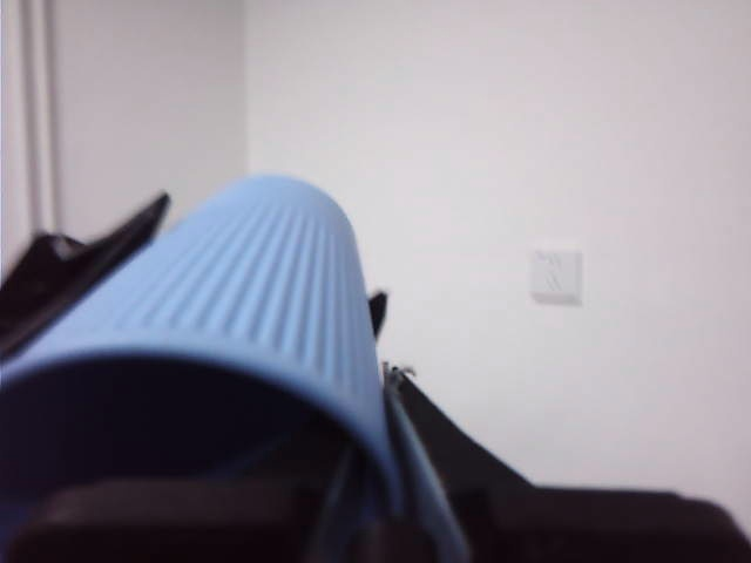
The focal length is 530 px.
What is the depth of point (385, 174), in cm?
106.4
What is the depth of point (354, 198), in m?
1.104
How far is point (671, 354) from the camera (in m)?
0.828
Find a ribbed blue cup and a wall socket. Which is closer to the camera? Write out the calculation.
Ribbed blue cup: pixel (247, 293), depth ≈ 9.7 cm
Wall socket: pixel (555, 276), depth ≈ 91.3 cm
Depths: 9.7 < 91.3
Closer to the camera: ribbed blue cup
